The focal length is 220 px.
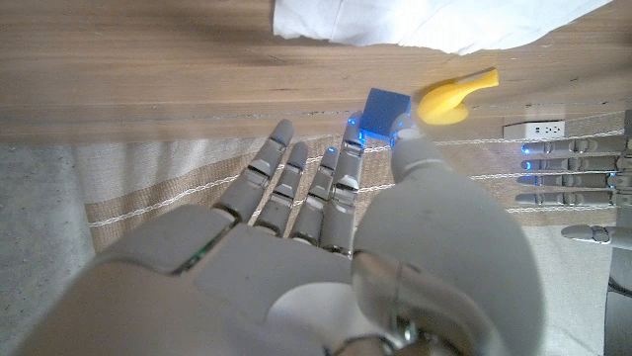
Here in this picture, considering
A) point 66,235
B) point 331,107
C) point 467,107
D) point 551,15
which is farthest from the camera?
point 66,235

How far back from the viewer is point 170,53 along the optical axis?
0.164 m

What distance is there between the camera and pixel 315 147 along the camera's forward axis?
0.637 meters

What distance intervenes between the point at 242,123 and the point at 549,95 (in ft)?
1.717

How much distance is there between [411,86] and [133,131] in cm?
50.5

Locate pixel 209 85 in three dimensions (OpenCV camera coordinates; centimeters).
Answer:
(-11.3, -9.6, 22.8)

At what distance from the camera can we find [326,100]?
1.009ft

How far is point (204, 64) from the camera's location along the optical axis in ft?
0.605

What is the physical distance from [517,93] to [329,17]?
0.361 meters

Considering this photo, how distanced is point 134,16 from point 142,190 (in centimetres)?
61.7

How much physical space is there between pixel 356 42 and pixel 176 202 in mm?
635

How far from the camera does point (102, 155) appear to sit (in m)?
0.586

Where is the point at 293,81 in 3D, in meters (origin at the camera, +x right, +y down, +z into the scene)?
(-0.027, -0.101, 0.231)

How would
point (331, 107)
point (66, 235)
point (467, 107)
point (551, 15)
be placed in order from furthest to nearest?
point (66, 235)
point (467, 107)
point (331, 107)
point (551, 15)

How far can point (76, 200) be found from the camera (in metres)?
0.597

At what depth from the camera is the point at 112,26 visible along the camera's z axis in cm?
13.1

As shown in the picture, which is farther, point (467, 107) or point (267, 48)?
point (467, 107)

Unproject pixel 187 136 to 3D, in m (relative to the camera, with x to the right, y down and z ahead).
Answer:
(-0.318, -0.108, 0.530)

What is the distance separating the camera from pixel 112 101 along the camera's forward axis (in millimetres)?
259

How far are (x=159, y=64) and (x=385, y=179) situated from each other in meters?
0.585

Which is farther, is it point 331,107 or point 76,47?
point 331,107

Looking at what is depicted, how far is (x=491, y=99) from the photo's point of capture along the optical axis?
14.21 inches

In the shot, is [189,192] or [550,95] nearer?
[550,95]
